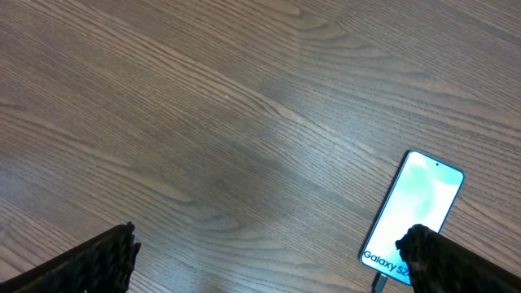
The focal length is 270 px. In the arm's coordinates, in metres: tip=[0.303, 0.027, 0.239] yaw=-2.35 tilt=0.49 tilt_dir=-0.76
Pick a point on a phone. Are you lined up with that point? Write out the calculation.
Phone: pixel (427, 183)
Where the gripper would land: (262, 179)
Offset right in the picture ≈ 0.208 m
Offset up in the picture ≈ -0.003 m
Picture right, in the arm's axes = (cos(yaw), sin(yaw)) = (cos(-2.35), sin(-2.35)) = (-0.703, -0.711)
Picture up, in the arm's axes = (-sin(yaw), cos(yaw)) = (0.711, -0.703)
Move = offset right × picture right + offset up × picture up = 0.208 × (-0.703, -0.711) + (-0.003) × (0.711, -0.703) = (-0.148, -0.146) m
New position = tip + move = (0.303, 0.027) + (-0.148, -0.146) = (0.155, -0.119) m
Length of the move = √((-0.148)² + (-0.146)²) = 0.208 m
Lined up (within 0.02 m)? 0.208 ≥ 0.02, so no
